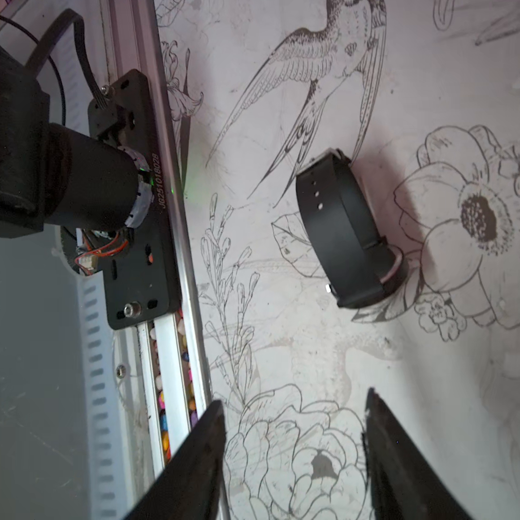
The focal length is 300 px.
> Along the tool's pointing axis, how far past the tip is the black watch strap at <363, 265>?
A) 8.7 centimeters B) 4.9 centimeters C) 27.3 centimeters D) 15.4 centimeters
B) 4.9 centimeters
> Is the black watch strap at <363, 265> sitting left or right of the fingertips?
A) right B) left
A) right
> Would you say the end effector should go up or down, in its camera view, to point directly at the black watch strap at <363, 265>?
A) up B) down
A) up
